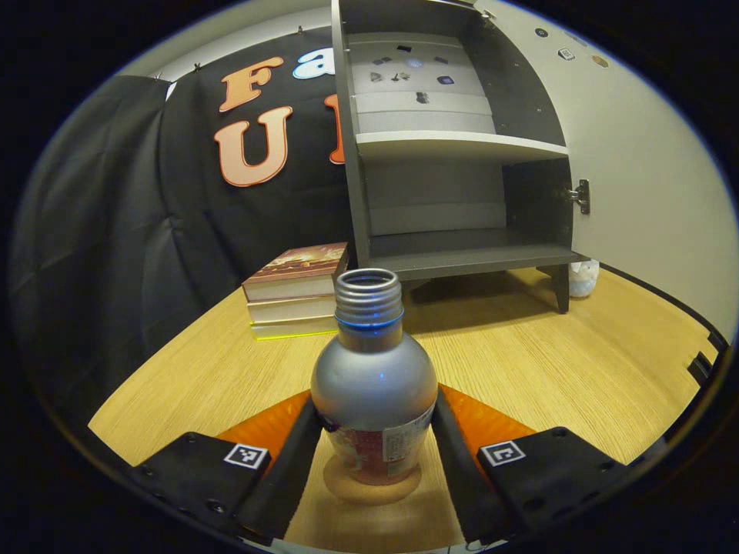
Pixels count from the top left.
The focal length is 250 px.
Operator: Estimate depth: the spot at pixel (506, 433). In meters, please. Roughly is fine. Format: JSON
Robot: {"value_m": 0.07}
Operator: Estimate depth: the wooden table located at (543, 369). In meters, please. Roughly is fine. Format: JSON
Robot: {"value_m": 0.26}
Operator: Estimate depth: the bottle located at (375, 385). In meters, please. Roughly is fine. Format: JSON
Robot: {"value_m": 0.09}
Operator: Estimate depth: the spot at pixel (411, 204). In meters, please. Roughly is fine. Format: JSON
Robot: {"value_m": 0.59}
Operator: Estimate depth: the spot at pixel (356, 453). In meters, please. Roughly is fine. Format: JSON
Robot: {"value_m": 0.10}
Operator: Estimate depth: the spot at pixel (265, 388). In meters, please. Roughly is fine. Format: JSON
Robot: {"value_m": 0.31}
